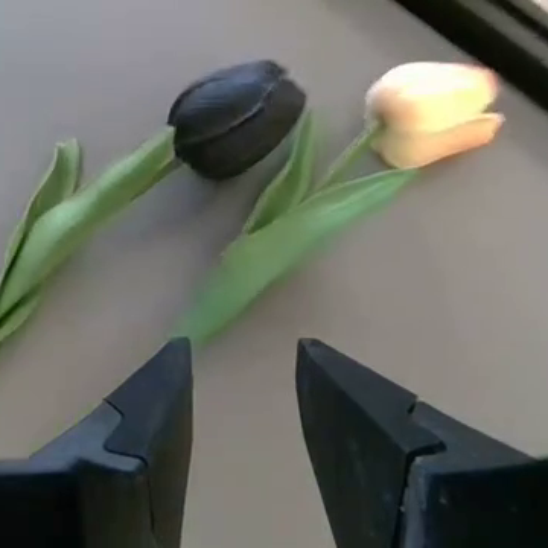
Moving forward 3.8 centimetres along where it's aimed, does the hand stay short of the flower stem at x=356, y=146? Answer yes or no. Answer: Yes.
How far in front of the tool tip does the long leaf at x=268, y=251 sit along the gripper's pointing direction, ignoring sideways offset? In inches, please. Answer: 2.3 inches.
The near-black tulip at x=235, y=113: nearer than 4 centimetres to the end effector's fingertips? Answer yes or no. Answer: No.
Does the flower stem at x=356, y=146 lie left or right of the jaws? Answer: Right.
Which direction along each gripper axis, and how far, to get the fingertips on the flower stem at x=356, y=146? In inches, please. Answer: Right by 1.7 inches, up by 1.4 inches and forward by 3.4 inches.
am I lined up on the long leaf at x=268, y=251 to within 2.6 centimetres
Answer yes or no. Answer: Yes.
